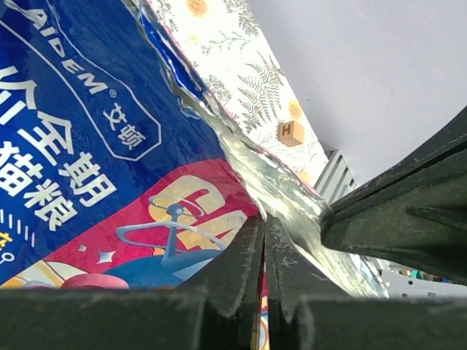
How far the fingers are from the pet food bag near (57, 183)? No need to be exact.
3 inches
